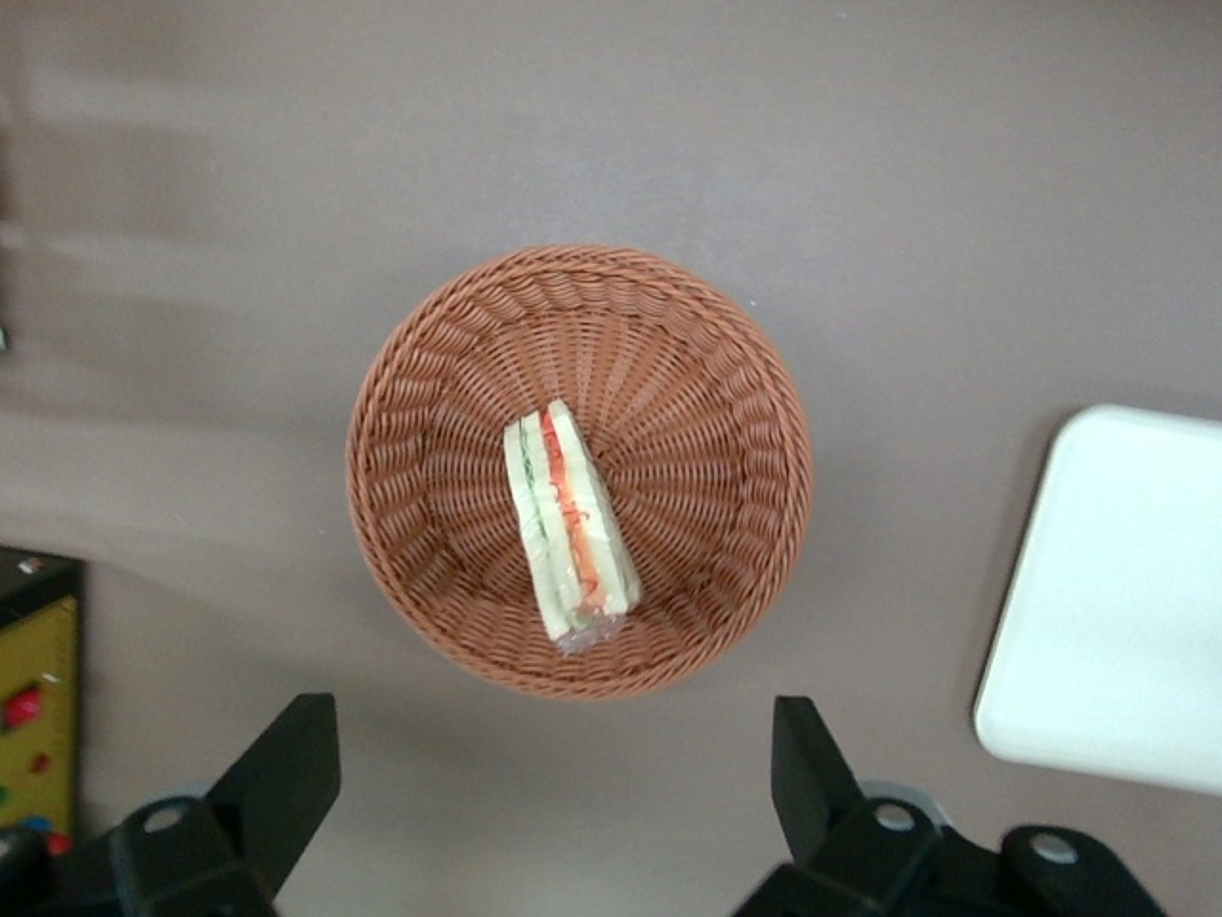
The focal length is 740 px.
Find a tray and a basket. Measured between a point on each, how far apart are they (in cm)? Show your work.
Tray: at (1117, 595), depth ≈ 53.0 cm
Basket: at (724, 383), depth ≈ 48.8 cm
Offset across the image ≈ 32.5 cm
Depth offset = 53.0 − 48.8 = 4.2 cm
Straight-line distance = √(offset across the image² + depth offset²) = √(32.5² + 4.2²) = 32.8 cm
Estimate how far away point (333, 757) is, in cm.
15.0
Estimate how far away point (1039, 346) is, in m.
0.498
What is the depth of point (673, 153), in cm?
47.7
